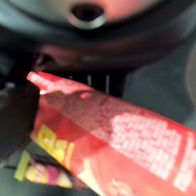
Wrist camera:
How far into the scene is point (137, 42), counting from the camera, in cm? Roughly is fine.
5 centimeters
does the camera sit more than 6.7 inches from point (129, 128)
no
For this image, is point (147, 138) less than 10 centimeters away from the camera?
yes
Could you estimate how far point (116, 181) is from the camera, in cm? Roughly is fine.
6 centimeters
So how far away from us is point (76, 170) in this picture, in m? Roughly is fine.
0.07 meters
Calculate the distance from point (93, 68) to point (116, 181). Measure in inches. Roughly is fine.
2 inches
